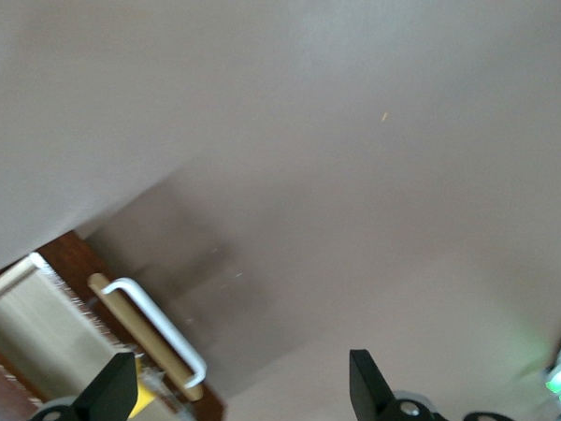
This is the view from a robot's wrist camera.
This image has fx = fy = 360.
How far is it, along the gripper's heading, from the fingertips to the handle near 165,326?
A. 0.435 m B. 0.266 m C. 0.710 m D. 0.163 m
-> B
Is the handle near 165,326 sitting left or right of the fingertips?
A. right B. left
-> B
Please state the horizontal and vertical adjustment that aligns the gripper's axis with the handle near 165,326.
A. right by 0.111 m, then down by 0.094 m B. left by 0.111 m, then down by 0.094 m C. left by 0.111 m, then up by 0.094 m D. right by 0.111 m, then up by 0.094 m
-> B
